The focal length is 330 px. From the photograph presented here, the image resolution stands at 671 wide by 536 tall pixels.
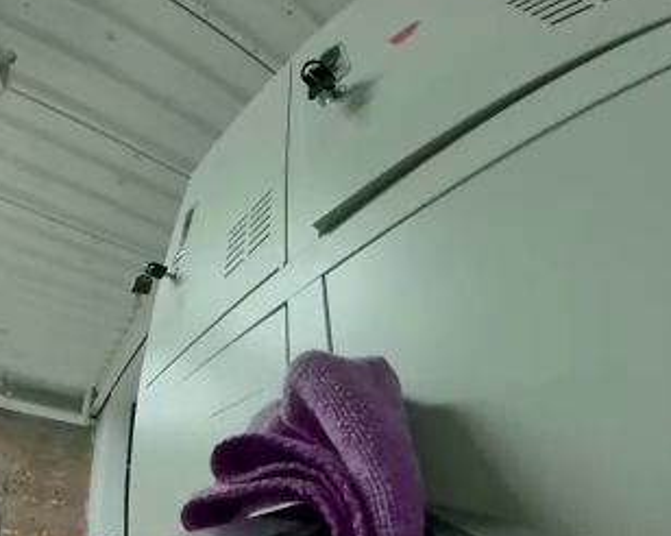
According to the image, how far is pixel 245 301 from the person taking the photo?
240 mm

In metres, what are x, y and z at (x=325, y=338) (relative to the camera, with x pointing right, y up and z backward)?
(-0.005, -0.035, -0.161)

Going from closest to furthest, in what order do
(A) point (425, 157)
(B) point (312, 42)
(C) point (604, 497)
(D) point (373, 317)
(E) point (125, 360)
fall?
(C) point (604, 497)
(D) point (373, 317)
(A) point (425, 157)
(B) point (312, 42)
(E) point (125, 360)

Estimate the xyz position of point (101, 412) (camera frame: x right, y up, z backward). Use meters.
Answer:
(-2.884, -1.586, -3.335)

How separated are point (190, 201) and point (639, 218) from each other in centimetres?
57.8

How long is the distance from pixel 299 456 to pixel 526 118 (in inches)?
6.52

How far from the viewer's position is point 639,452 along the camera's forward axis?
55 mm

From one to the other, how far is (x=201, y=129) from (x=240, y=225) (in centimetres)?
161.2

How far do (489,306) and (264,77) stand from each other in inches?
67.76

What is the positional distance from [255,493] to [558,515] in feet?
0.293

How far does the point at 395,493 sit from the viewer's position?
0.240ft

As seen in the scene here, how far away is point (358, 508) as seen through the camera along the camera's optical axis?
7.1cm

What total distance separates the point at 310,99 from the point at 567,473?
0.909 feet

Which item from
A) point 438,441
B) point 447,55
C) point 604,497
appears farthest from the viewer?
point 447,55

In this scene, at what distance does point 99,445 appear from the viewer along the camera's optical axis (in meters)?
2.945

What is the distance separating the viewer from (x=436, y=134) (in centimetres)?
16.6

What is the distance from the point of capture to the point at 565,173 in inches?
4.31

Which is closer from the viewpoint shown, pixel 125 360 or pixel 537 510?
pixel 537 510

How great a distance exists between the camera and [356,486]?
0.075 m

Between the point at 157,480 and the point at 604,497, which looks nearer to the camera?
the point at 604,497

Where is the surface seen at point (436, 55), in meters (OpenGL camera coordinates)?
(0.064, 0.148, -0.208)

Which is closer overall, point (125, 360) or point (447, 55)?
point (447, 55)

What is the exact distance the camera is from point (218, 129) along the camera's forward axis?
1668 millimetres
